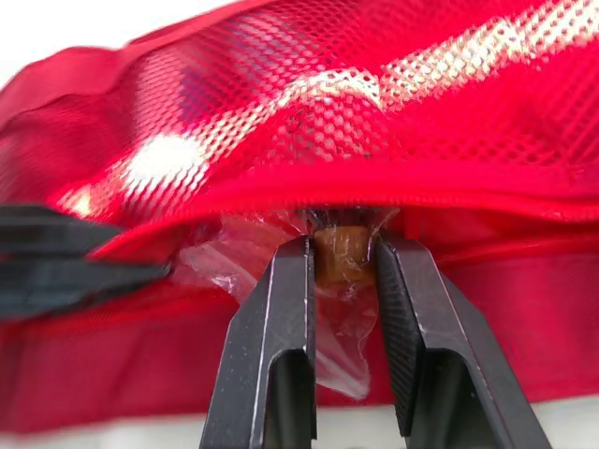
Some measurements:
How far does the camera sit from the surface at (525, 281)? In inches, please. 3.6
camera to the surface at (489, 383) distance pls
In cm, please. 5.4
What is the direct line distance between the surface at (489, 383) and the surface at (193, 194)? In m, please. 0.097
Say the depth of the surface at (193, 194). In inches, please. 4.7
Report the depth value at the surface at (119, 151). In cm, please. 15.2
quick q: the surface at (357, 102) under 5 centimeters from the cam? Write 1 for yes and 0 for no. 0
